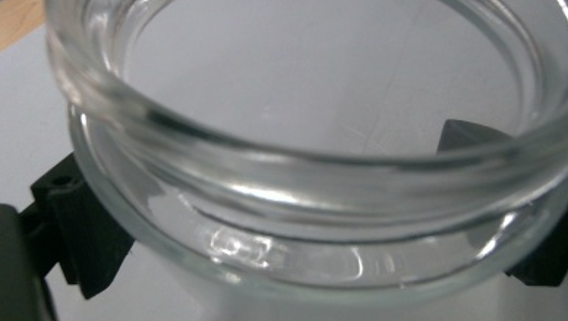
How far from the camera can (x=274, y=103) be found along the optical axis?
234mm

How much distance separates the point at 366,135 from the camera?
22.2cm

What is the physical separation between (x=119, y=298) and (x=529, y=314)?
0.695 feet

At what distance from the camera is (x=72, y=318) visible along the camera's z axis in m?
0.15

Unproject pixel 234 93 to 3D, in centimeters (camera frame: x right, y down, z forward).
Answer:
(-3.7, -5.0, 23.7)

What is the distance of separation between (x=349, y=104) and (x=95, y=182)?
7.68 inches

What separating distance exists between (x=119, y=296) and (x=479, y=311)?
0.19 meters

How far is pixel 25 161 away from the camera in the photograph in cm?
20.1

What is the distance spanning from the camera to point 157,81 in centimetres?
23.1

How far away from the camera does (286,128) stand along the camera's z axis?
0.22m

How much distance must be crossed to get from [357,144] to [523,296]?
12.3 cm

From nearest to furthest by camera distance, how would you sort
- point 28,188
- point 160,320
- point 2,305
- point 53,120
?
point 2,305 → point 160,320 → point 28,188 → point 53,120

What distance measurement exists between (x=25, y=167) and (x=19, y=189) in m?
0.02

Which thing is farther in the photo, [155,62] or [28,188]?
[155,62]

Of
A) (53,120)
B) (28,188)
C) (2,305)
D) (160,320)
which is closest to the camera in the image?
(2,305)

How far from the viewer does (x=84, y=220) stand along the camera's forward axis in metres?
0.07

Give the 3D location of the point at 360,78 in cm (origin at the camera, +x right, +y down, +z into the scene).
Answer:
(6.1, -6.5, 25.3)

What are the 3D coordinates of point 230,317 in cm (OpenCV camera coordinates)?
(-2.6, 7.7, 15.4)

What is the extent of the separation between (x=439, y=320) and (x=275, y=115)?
0.16 metres

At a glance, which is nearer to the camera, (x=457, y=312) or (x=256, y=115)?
(x=457, y=312)

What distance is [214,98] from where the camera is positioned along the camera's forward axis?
0.23 meters

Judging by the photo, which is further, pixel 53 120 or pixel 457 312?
pixel 53 120

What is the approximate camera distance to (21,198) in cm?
18.6
